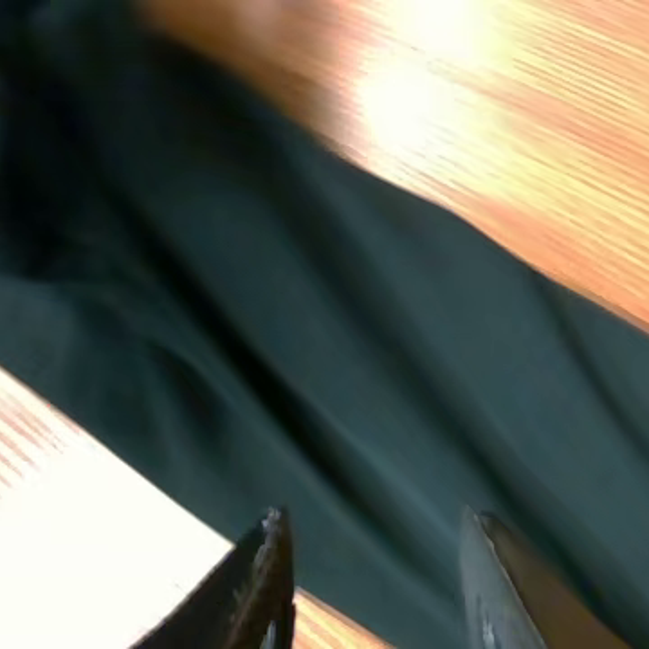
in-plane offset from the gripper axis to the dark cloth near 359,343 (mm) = 12 to the left and 26 down
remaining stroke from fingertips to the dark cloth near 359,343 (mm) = 122
